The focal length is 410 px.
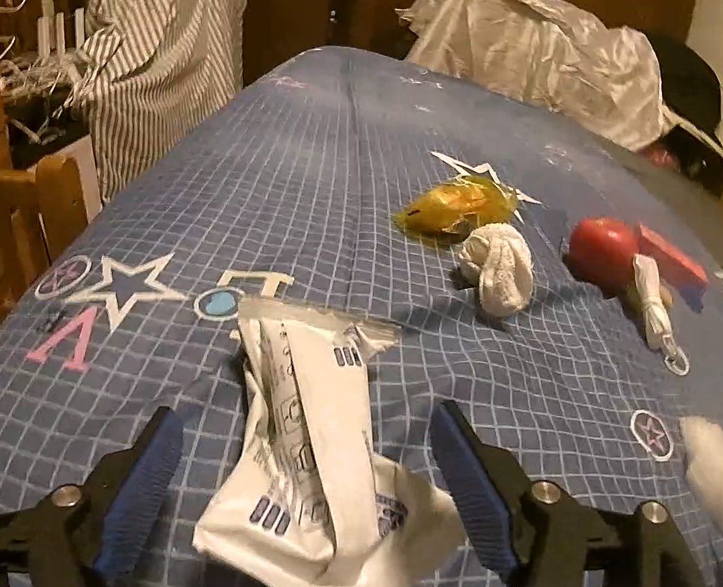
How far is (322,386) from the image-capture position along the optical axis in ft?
0.419

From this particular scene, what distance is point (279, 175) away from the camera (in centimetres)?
34.7

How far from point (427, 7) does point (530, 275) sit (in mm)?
1549

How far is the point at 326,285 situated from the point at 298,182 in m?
0.144

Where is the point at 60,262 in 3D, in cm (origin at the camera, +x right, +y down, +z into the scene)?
(-19.6, -2.3, 21.7)

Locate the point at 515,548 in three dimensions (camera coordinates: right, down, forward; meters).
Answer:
(0.030, 0.046, 0.062)

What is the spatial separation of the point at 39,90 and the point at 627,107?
201.7cm

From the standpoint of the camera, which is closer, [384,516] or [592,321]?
[384,516]

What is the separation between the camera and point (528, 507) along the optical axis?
0.071 m

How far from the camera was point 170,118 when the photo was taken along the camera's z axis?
1.081m

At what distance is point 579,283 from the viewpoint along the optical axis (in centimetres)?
32.1

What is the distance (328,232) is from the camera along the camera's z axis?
0.969ft

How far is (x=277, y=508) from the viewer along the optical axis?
97 mm

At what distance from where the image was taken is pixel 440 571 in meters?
0.129

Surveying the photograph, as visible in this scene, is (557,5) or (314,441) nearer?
(314,441)

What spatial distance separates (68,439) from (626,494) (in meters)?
0.270

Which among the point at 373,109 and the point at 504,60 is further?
the point at 504,60
